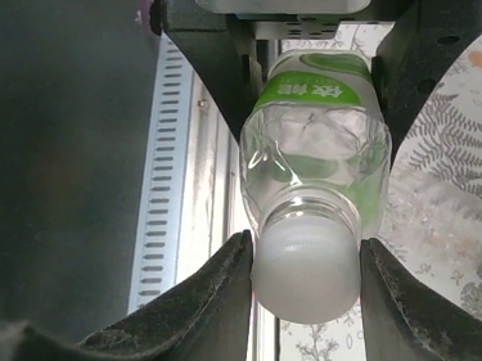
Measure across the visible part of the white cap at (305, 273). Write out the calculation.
Actual span: about 3.2 cm
Edges: (305, 215), (305, 323)
Apparent span = 323 - 215 = 108 px
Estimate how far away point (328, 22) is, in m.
0.204
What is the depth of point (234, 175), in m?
0.491
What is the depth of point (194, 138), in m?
0.508
